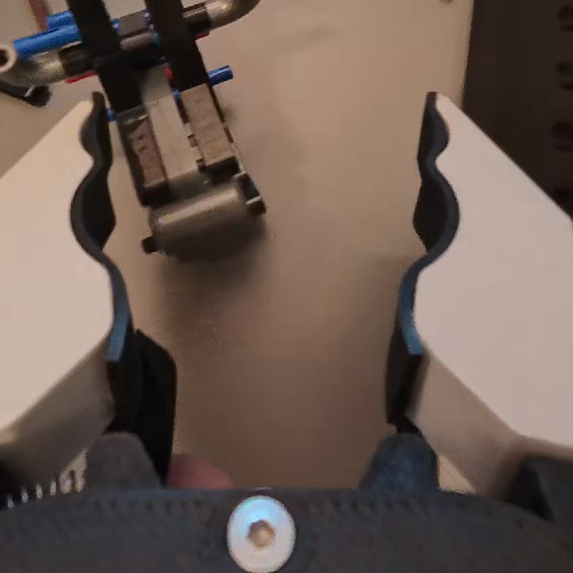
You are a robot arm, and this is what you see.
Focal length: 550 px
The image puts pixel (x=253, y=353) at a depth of 172 mm.
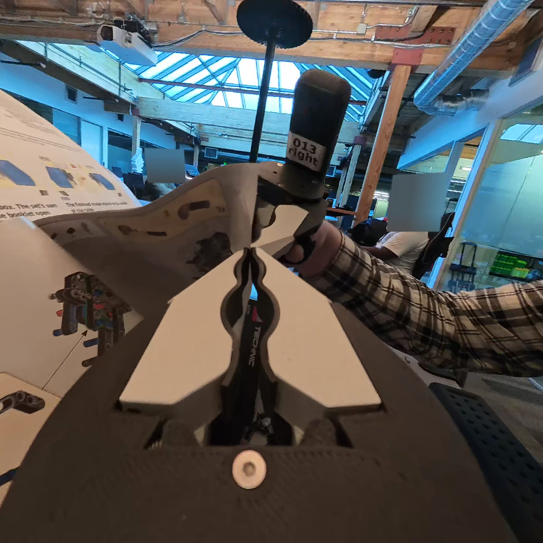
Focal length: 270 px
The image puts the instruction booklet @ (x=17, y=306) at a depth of 129 mm.
